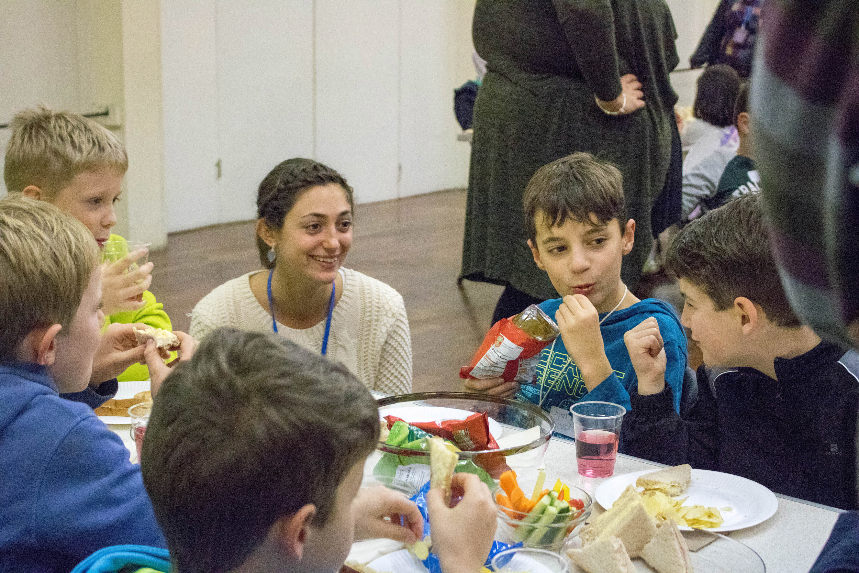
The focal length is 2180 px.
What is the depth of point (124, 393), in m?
3.375
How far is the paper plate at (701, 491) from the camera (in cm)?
289.0
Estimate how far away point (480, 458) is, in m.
2.896
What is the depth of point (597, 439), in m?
2.953
